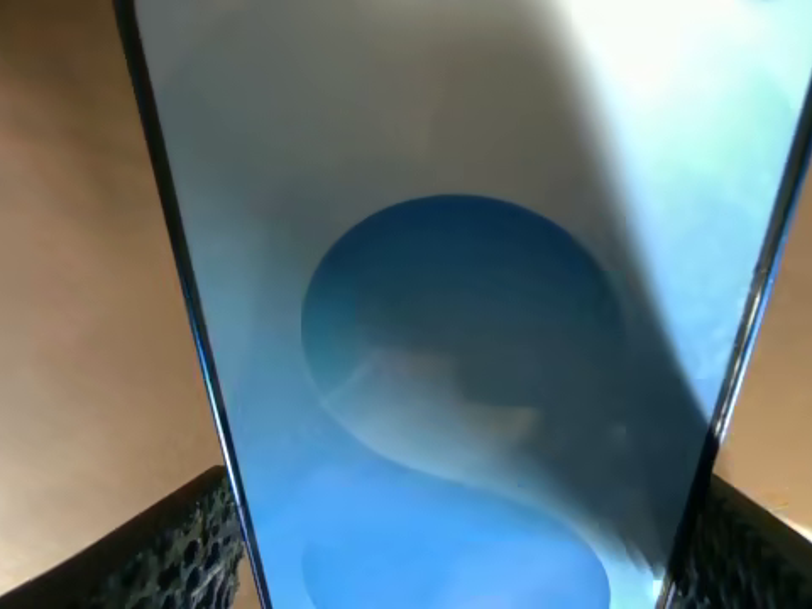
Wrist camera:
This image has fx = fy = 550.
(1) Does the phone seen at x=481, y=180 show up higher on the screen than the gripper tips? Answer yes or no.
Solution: Yes.
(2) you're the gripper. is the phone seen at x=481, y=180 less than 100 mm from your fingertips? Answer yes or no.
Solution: Yes.
